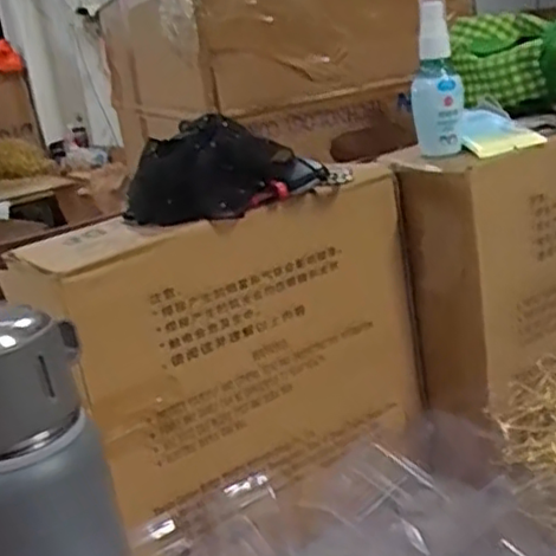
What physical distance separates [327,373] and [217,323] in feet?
0.382

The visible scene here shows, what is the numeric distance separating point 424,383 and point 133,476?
26.5 centimetres

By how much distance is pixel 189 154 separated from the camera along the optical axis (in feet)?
1.742

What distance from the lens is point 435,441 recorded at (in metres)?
0.602

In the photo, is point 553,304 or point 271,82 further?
point 271,82

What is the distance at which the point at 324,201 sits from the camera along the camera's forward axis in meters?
0.559

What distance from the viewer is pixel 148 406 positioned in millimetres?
508

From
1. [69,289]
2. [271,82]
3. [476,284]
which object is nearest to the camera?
[69,289]

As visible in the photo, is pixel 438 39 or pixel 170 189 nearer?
pixel 170 189

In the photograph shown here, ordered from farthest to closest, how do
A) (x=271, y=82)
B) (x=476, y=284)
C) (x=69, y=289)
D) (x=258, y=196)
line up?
(x=271, y=82) > (x=476, y=284) > (x=258, y=196) > (x=69, y=289)

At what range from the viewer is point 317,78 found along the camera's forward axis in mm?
817

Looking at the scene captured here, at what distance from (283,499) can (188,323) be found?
0.546ft

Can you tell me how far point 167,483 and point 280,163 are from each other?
24.3 cm

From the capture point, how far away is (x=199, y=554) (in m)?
0.540

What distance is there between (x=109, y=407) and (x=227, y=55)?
40.9cm

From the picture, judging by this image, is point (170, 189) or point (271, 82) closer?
point (170, 189)

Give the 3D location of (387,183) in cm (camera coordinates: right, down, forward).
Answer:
(8.6, -7.4, 60.1)

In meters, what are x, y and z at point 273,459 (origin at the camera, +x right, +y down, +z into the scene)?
(-0.003, 0.137, 0.579)

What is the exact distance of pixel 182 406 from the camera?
52.5 cm

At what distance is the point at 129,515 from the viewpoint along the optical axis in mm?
516

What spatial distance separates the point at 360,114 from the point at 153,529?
0.491 meters

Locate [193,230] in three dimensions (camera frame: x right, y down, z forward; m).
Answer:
(-0.056, -0.032, 0.509)

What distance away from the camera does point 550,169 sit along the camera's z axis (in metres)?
0.609
